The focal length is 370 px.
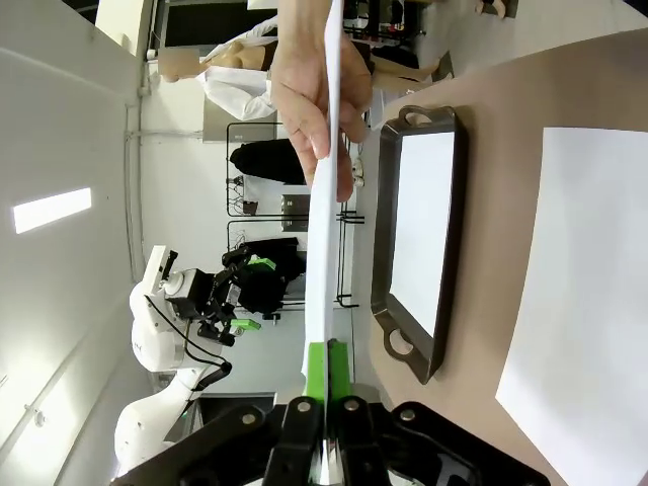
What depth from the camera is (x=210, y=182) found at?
4.139 m

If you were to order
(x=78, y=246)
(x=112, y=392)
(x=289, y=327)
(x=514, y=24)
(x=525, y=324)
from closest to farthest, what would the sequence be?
1. (x=525, y=324)
2. (x=514, y=24)
3. (x=78, y=246)
4. (x=112, y=392)
5. (x=289, y=327)

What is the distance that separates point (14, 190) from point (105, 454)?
2322mm

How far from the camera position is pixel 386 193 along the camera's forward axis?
68.7cm

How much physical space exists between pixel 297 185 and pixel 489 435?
3890 millimetres

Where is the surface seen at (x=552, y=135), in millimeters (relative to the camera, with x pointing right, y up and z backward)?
(206, 108, -276)

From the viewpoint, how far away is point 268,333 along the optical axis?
15.995 feet

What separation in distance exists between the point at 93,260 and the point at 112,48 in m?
2.152

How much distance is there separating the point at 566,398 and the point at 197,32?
16.224ft

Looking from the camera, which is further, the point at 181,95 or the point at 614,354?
the point at 181,95

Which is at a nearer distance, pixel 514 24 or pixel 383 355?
pixel 383 355

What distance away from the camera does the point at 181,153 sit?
158.59 inches

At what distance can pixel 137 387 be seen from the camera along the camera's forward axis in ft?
11.769

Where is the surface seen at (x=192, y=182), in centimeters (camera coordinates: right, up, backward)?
(-158.6, 85.2, -412.1)

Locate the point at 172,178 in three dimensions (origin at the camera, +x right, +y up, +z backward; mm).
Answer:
(-1842, 907, -4081)

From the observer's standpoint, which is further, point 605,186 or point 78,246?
point 78,246

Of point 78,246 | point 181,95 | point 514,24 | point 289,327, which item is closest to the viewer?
point 514,24

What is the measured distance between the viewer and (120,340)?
335.2 cm

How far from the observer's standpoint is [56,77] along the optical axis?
1.994 meters

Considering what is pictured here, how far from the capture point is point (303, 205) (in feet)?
13.679

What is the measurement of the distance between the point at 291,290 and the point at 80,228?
9.542ft

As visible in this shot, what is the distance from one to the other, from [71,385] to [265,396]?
3163 millimetres

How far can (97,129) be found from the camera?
9.468ft
